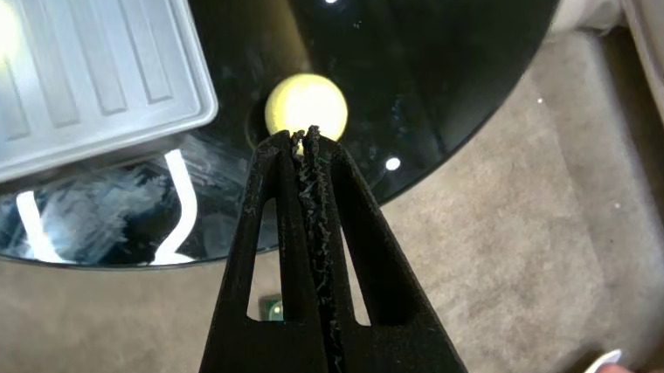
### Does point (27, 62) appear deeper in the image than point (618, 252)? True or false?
False.

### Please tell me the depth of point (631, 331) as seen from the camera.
48.7 in.

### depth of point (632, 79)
48.2 in.

